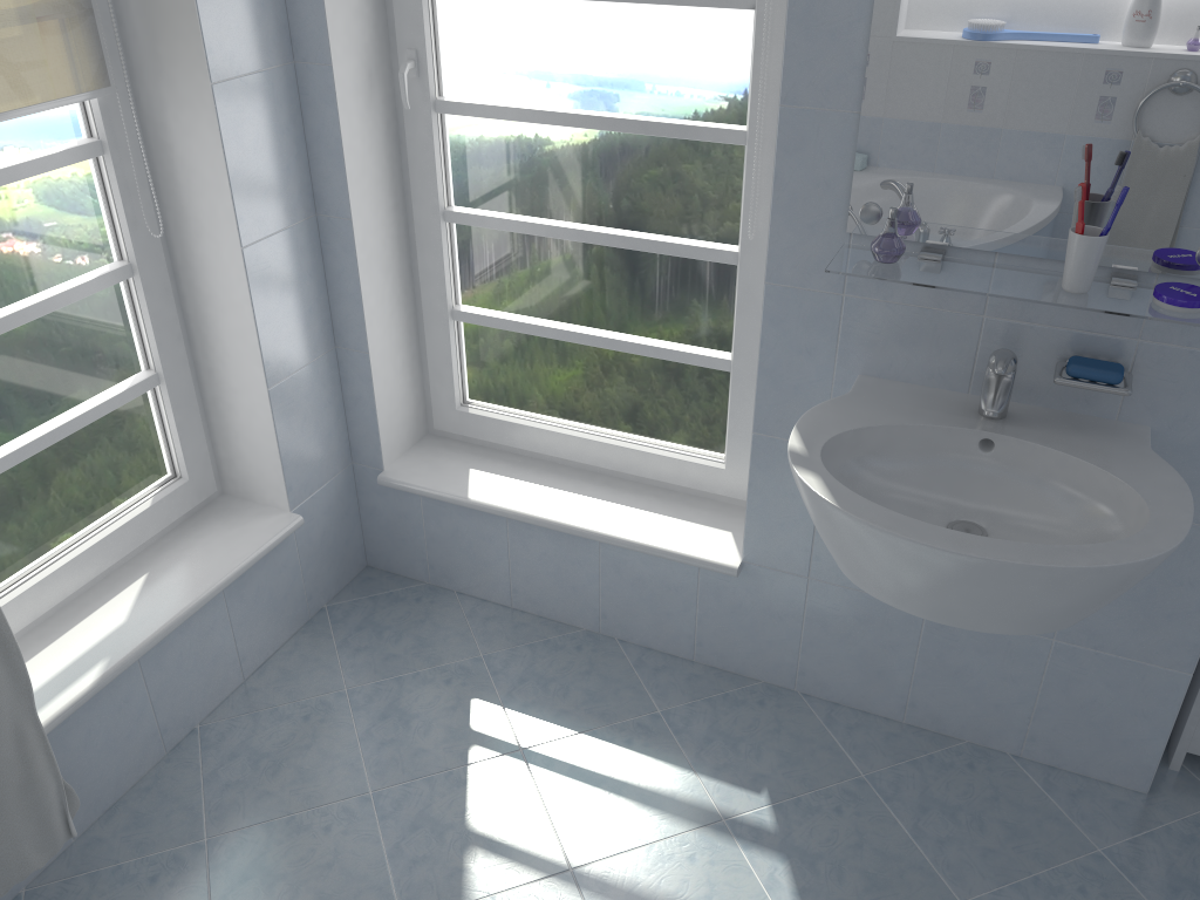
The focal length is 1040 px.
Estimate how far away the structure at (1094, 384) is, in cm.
179.0
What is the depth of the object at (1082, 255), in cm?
165.6
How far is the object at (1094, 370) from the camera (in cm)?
177.4
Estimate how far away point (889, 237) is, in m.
1.75
